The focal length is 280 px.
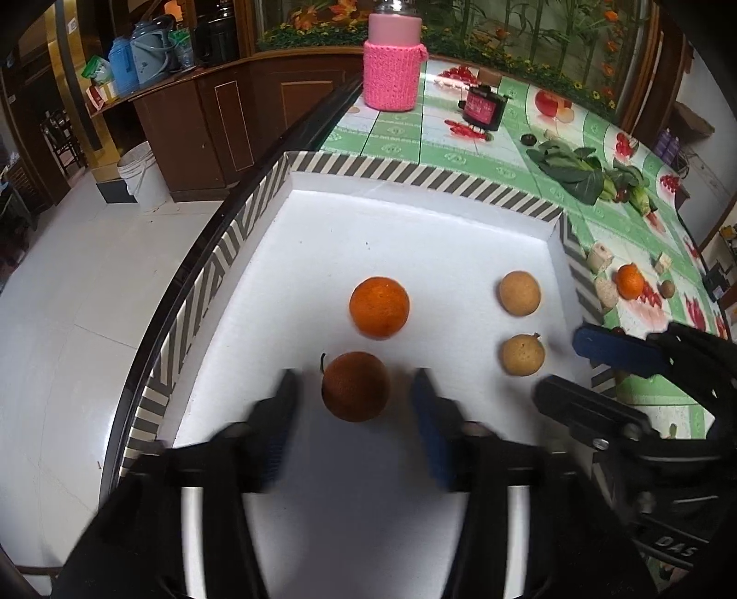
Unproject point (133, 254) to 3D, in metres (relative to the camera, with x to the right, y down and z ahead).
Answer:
(-1.178, -0.256, 1.157)

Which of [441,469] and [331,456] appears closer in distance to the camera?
[441,469]

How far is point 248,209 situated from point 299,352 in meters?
0.091

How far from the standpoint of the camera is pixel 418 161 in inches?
9.85

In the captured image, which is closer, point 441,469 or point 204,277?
point 441,469

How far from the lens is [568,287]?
0.158 metres

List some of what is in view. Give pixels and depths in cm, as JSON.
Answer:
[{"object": "pink knit-covered jar", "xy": [394, 65], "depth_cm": 25.9}, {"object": "dark small jar", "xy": [484, 108], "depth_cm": 29.0}, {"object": "white tray", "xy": [415, 240], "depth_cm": 18.9}, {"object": "brighter orange", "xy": [379, 308], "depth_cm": 13.5}]

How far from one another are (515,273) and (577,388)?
0.087 meters

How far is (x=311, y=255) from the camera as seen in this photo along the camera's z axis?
179mm

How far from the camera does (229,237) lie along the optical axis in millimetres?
144

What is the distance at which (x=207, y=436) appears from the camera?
11.7 cm

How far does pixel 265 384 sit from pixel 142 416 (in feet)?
0.214

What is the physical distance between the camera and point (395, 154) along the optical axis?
0.256m

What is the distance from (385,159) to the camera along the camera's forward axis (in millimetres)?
182

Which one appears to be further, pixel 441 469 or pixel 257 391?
pixel 257 391

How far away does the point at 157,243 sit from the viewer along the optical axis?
1.190 metres

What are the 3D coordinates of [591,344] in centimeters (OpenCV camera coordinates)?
(11.9, 2.1, 10.6)
